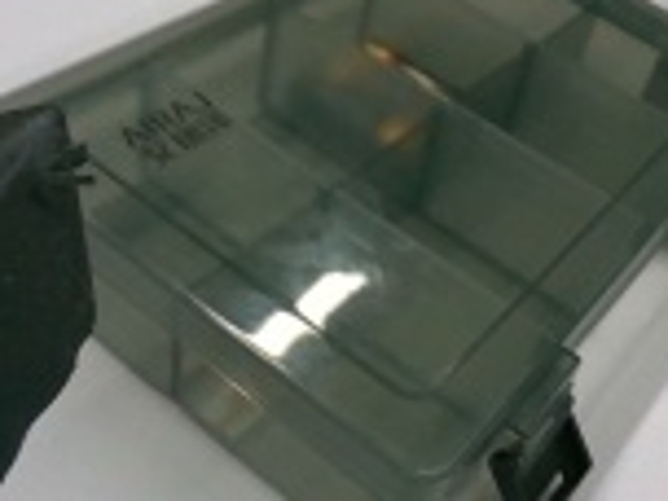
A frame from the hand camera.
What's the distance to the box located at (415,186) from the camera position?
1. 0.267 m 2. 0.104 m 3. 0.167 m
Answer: 1. 0.267 m
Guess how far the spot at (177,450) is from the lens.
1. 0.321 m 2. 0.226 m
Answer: 2. 0.226 m
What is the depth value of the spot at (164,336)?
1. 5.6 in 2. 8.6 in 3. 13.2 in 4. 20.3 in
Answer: 2. 8.6 in
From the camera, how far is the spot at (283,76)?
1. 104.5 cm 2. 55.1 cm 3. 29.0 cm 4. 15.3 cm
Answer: 3. 29.0 cm
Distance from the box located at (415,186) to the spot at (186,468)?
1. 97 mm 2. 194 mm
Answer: 1. 97 mm
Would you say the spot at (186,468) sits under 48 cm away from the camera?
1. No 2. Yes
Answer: 2. Yes
